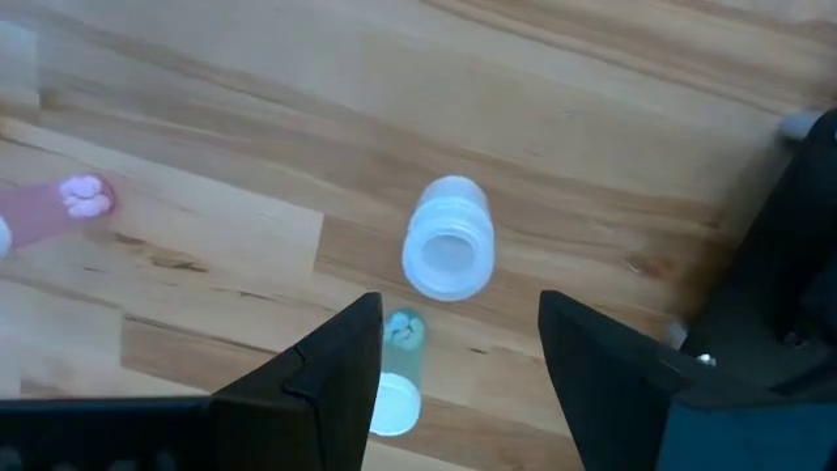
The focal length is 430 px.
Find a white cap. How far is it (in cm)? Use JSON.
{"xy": [396, 412], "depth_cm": 16.9}
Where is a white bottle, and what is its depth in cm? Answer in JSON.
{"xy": [449, 242], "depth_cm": 14.6}
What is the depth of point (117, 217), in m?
0.218
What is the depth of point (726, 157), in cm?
18.6
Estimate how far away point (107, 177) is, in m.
0.211
